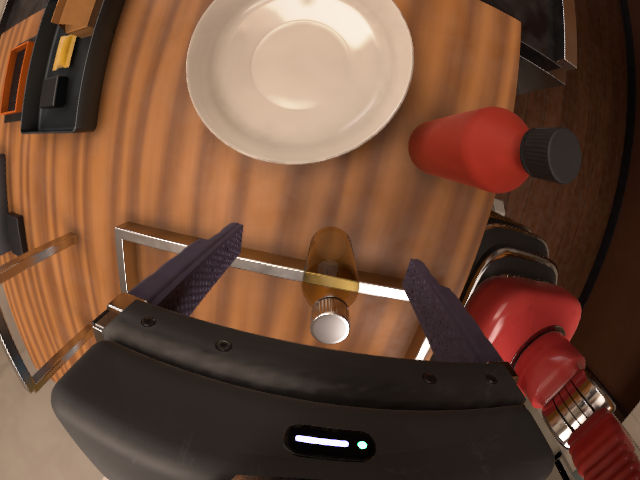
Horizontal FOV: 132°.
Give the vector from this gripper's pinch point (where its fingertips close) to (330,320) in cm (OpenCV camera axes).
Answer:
(0.3, 3.8, -4.1)

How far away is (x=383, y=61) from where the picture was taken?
23.7 centimetres

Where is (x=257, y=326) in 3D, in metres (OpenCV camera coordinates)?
(-0.086, 0.119, 0.363)

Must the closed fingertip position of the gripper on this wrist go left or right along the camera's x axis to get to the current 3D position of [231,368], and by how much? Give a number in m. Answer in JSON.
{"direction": "left", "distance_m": 0.026}

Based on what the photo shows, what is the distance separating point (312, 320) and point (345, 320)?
2.1 centimetres

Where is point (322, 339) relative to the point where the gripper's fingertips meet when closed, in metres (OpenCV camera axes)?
(-0.002, 0.053, -0.036)

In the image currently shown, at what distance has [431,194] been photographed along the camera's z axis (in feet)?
0.97

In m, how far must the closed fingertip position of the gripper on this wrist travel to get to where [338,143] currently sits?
0.11

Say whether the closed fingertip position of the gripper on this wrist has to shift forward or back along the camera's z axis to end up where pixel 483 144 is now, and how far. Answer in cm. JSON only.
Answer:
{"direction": "back", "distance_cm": 6.9}

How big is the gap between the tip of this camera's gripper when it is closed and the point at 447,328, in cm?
10.7

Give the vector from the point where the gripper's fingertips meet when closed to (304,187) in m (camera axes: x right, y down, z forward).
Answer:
(-0.021, -0.070, 0.094)

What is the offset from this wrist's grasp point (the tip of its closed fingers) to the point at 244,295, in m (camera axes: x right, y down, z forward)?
(-0.102, 0.060, 0.140)

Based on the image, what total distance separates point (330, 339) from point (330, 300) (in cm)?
2.6

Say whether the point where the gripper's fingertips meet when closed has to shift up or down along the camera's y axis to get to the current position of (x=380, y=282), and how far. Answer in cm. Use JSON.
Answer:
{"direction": "down", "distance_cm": 3.6}

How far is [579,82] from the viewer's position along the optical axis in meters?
0.91

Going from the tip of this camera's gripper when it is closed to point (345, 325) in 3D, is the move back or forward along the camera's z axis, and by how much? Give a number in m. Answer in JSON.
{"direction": "back", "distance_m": 0.040}

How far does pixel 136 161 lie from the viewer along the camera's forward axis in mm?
296

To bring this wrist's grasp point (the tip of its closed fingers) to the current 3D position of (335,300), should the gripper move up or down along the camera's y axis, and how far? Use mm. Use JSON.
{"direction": "down", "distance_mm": 28}

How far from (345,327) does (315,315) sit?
0.02m

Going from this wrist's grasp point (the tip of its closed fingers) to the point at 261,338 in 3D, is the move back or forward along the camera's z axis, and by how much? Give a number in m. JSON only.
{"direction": "back", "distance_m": 0.134}
